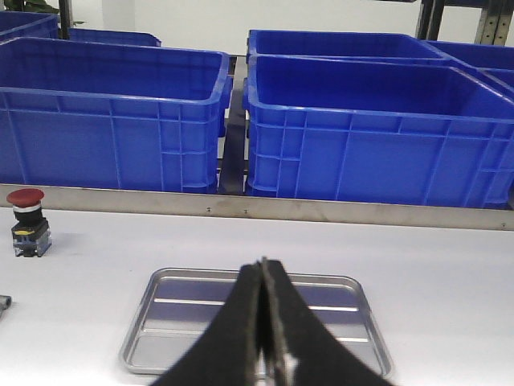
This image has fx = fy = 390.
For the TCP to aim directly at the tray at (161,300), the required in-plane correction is 9.9 cm to the left and 18.4 cm down.
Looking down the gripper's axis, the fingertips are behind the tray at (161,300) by 24.3 cm.
